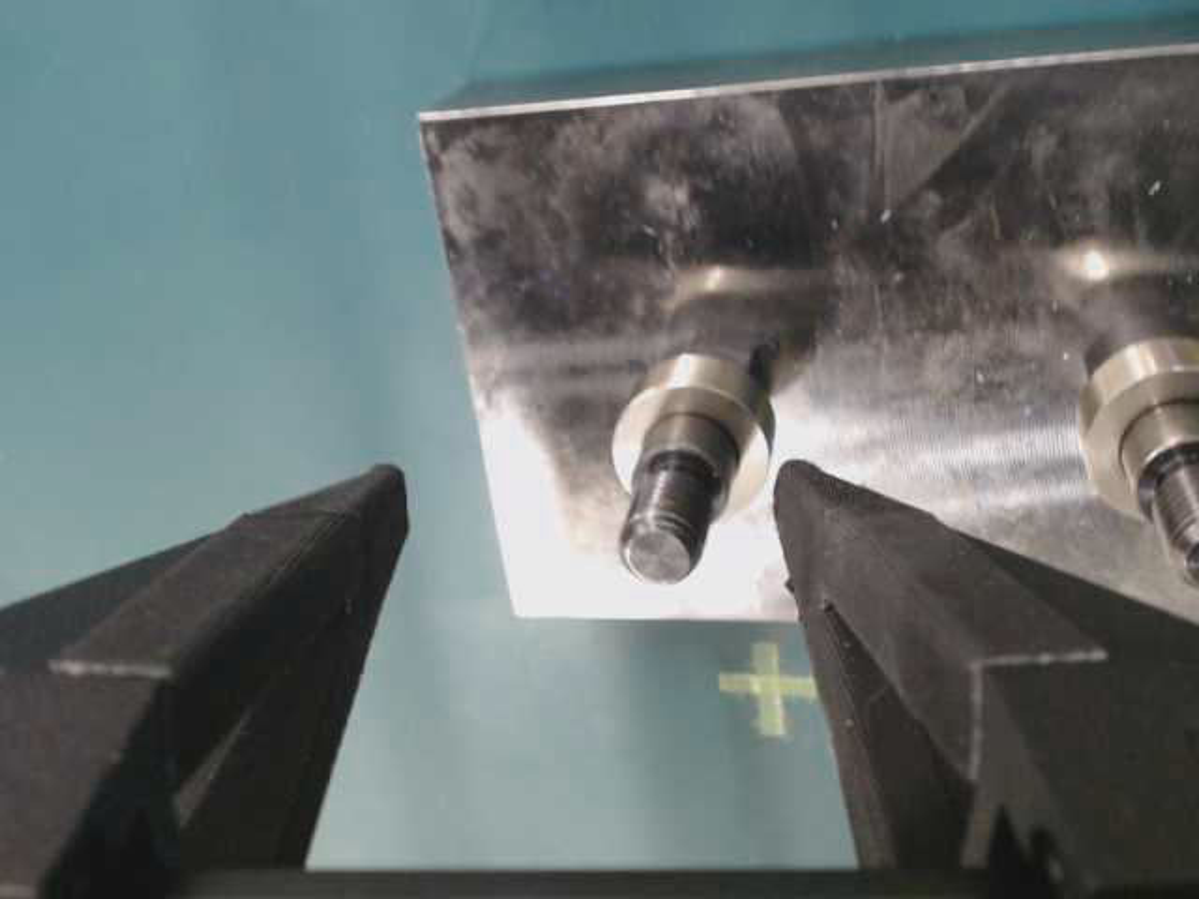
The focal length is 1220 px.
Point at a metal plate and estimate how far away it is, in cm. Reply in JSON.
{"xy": [909, 229], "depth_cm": 18.9}
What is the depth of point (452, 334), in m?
0.243
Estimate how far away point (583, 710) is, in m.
0.285
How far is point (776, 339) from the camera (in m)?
0.202
